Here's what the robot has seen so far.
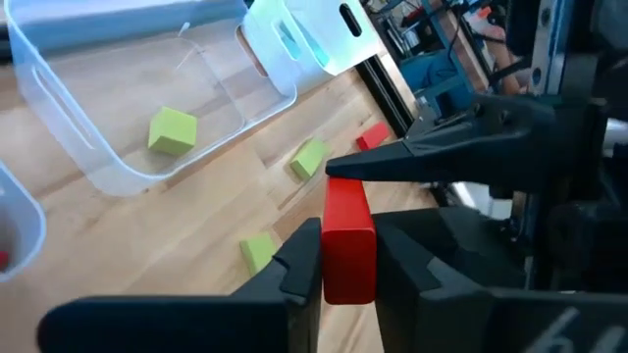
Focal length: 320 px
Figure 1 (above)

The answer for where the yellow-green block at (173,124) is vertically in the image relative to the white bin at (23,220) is up.
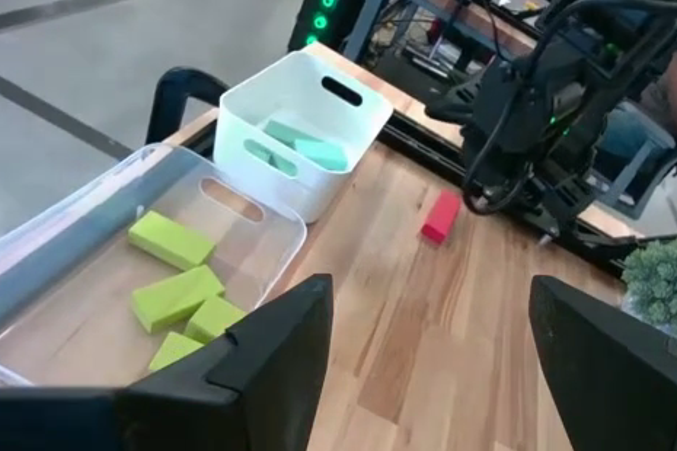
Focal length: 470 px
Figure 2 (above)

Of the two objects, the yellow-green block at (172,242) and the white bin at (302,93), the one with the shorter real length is the yellow-green block.
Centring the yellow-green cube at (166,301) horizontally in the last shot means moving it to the right.
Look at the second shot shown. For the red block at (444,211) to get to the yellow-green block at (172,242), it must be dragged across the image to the left.
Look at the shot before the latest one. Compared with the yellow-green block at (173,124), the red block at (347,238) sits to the right in the photo.
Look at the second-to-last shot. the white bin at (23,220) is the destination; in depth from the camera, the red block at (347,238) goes farther
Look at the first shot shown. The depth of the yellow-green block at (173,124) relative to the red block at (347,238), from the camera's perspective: farther.
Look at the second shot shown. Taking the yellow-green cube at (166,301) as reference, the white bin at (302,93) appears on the right side in the photo.
